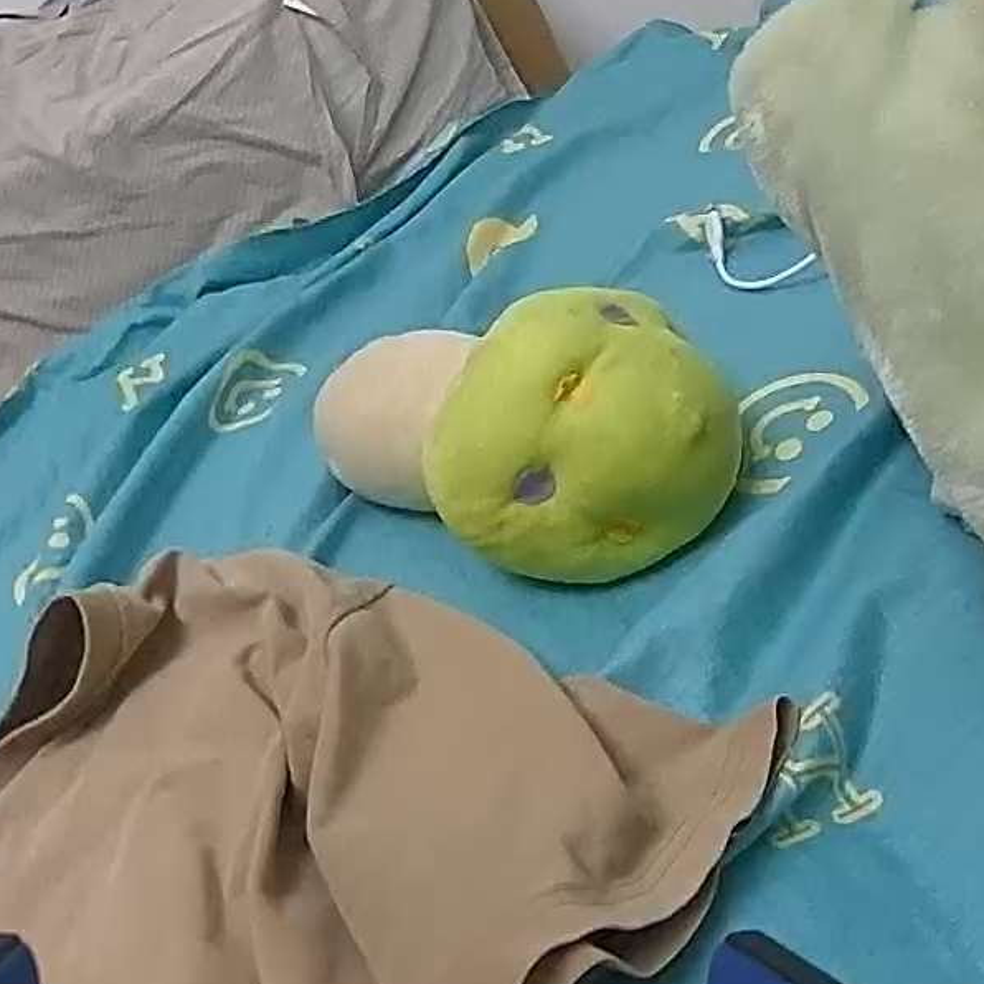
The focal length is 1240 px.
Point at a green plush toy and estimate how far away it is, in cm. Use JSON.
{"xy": [570, 436], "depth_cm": 41.9}
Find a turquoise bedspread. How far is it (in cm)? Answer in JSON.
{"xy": [955, 837], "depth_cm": 29.9}
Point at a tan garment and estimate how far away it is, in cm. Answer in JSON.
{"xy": [314, 861], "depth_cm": 37.5}
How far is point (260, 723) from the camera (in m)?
0.435
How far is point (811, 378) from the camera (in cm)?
46.8
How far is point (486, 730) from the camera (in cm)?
37.9
